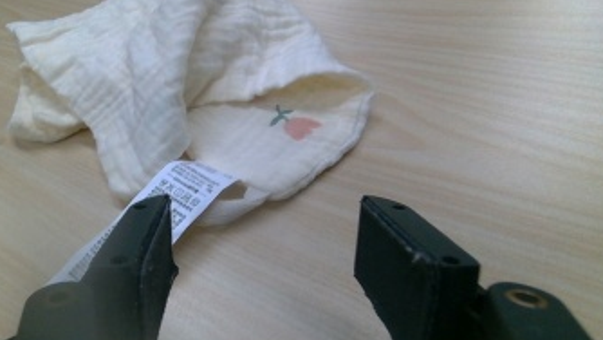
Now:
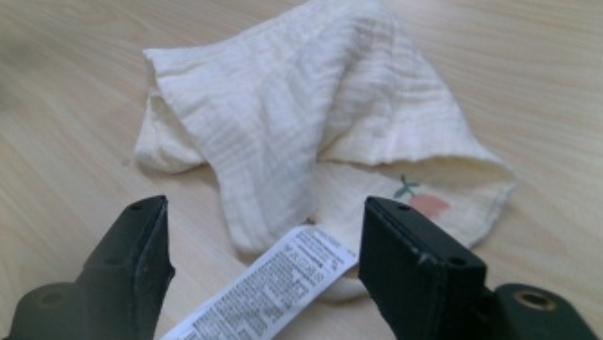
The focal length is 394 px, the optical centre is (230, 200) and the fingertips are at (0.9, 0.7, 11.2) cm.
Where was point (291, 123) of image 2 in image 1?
[153, 61]
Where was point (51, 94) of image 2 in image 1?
out of view
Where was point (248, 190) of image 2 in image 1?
[123, 139]
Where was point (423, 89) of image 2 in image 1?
[287, 25]
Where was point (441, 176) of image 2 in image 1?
[312, 101]
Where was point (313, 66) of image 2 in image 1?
[171, 7]
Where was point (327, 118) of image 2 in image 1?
[191, 54]
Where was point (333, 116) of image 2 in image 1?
[201, 57]
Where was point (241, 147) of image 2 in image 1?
[112, 98]
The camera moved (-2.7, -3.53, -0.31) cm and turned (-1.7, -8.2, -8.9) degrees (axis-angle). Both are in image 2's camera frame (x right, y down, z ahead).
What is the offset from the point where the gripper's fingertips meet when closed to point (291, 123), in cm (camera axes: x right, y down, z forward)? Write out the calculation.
In image 1: (153, 61)
Lens distortion: small
Corrected for the turn = (153, 61) rotated by (1.7, 8.2, 8.9) degrees = (233, 44)
Disparity in y = 44 − 123 = -79 px
Pixels from centre = 44 − 200 = -156 px
Depth = (focal length × move down − pixels from centre × move ahead) ÷ disparity = (394 × (-3.53) − (-156) × (-0.31)) ÷ (-79) = (-1390.82 − 48.36) ÷ (-79) = -1439.18 ÷ (-79) = 18.2 cm
Right of the camera = (x − centre x) × depth ÷ focal length = (291 − 230) × 18.2 ÷ 394 = 2.8 cm
Down from the camera = (y − centre y) × depth ÷ focal length = (123 − 200) × 18.2 ÷ 394 = -3.6 cm
Offset = (right, down, depth) − fingertips = (2.8, -3.6, 18.2) − (0.9, 0.7, 11.2) = (1.9, -4.3, 7.0) cm
Between the fingers? no
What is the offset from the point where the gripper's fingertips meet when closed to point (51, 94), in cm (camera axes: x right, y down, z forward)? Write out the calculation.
In image 1: out of view, so can't triangulate
Estimated depth ≈ 30.3 cm
Right of the camera = (x − centre x) × depth ÷ focal length = (51 − 230) × 30.3 ÷ 394 = -13.8 cm
Down from the camera = (y − centre y) × depth ÷ focal length = (94 − 200) × 30.3 ÷ 394 = -8.2 cm
Offset = (right, down, depth) − fingertips = (-13.8, -8.2, 30.3) − (0.9, 0.7, 11.2) = (-14.7, -8.9, 19.1) cm
Between the fingers? no
